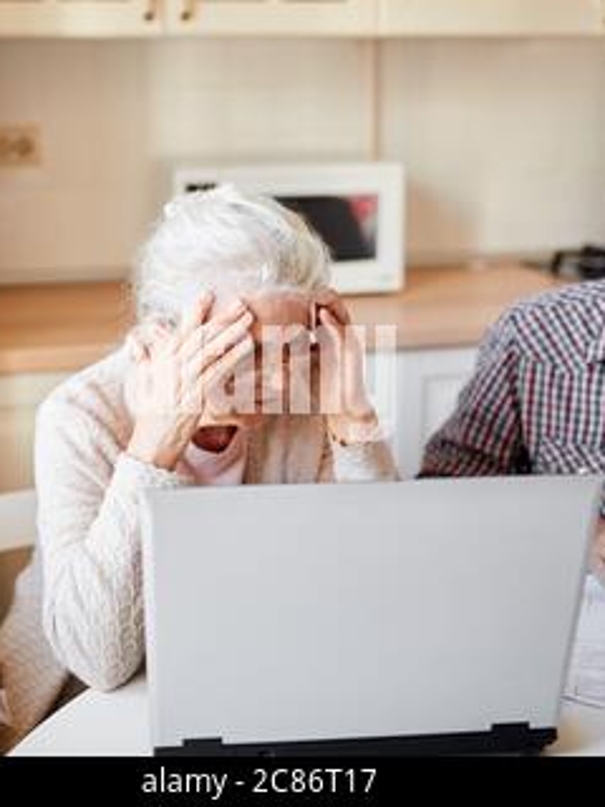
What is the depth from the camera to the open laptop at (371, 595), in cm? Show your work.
Edge pixels: (145, 618), (581, 603)
Actual size across the line of sight ~ 32.7 cm
Size in pixels = sqrt((581 - 145)**2 + (618 - 603)**2) = 436 px
Focal length ~ 1150 px
Distance = focal length * actual size / size in pixels = 1150 * 32.7 / 436 = 86.2 cm
